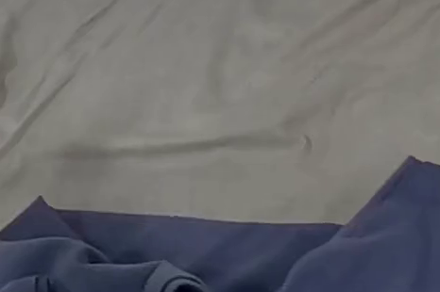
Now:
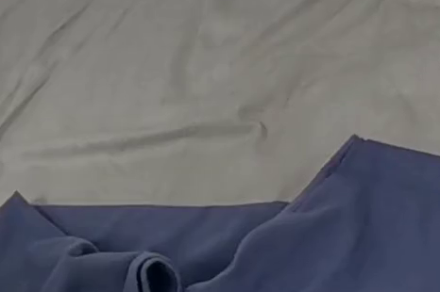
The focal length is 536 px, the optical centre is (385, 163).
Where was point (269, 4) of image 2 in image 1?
[311, 9]
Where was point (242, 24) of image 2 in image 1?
[282, 29]
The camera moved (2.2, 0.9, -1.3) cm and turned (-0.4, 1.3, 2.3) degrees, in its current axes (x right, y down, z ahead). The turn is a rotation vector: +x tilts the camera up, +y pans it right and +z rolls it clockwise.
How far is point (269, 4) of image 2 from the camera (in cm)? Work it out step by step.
Same point in image 1: (311, 9)
Lens distortion: too large to triangulate
Depth by eye ≈ 42.9 cm
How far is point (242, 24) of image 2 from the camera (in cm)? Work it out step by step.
Same point in image 1: (282, 29)
Lens distortion: too large to triangulate
Depth by eye ≈ 41.9 cm
